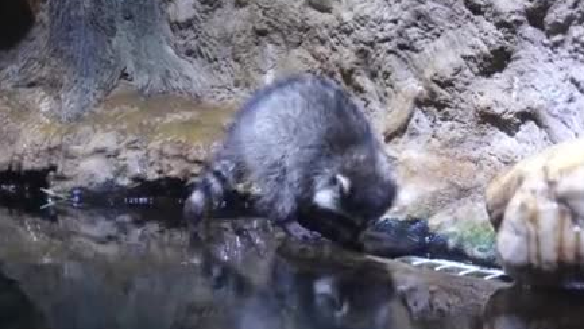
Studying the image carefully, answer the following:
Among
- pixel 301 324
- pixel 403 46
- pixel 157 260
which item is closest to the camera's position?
pixel 301 324

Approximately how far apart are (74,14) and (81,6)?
0.26ft

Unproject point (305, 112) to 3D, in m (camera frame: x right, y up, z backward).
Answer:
(0.08, 0.31, -6.48)

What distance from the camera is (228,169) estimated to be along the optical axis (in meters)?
6.62

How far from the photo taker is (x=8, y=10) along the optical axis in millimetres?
8727

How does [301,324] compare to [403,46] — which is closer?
[301,324]

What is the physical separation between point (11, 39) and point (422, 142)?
3702mm

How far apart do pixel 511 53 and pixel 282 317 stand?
2.61 metres

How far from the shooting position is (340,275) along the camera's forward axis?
5587mm

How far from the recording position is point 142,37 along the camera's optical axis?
8178mm

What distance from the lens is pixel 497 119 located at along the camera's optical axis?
6.58 meters

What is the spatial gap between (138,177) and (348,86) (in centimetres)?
155

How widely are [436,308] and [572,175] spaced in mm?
863

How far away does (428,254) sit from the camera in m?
6.02

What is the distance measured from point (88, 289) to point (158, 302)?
0.46 m

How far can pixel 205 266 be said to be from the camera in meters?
5.82

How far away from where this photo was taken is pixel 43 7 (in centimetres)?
852

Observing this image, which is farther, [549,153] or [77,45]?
[77,45]

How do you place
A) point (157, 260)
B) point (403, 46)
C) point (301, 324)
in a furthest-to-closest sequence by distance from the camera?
point (403, 46) → point (157, 260) → point (301, 324)

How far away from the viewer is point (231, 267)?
5.79 meters

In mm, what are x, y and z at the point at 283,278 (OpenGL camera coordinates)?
(-42, -586, -5567)

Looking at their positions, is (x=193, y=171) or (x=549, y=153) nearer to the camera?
(x=549, y=153)

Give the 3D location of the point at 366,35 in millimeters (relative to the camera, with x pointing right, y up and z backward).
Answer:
(489, 849, -7148)
